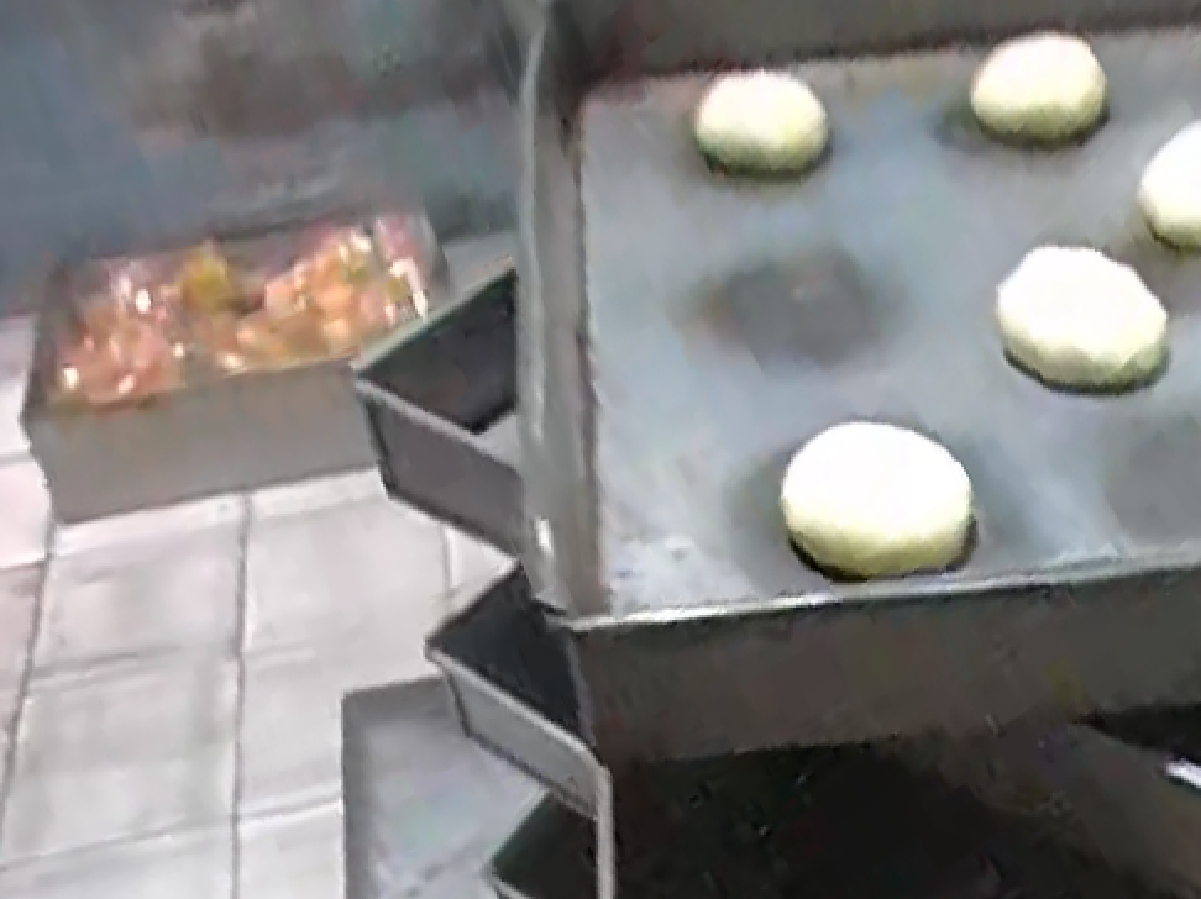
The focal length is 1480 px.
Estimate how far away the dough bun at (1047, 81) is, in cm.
64.0
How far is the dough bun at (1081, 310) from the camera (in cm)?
52.8
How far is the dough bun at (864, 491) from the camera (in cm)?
46.4
